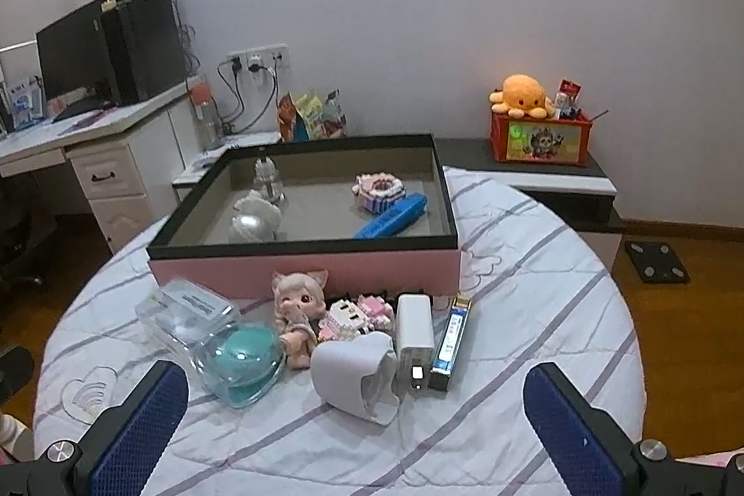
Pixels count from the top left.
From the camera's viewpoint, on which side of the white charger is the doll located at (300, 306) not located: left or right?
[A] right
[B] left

[A]

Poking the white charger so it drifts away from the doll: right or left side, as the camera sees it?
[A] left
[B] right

[A]

